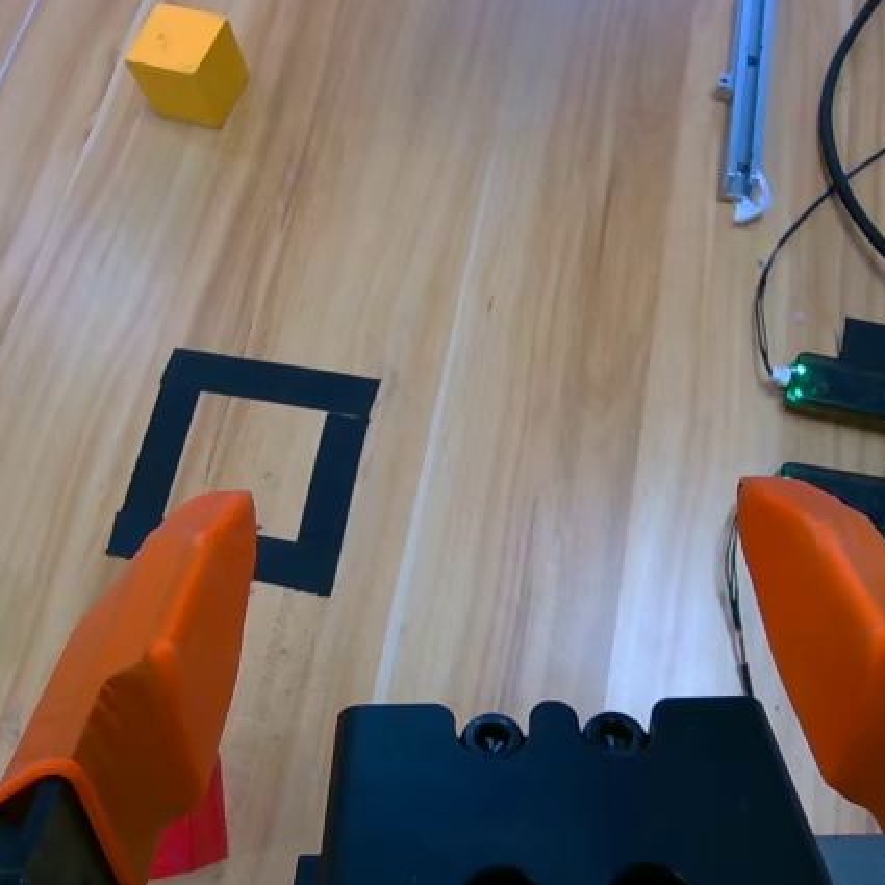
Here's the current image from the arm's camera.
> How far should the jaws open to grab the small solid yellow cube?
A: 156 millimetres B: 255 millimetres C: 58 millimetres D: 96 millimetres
C
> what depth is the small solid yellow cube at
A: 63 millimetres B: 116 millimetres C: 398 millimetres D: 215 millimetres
C
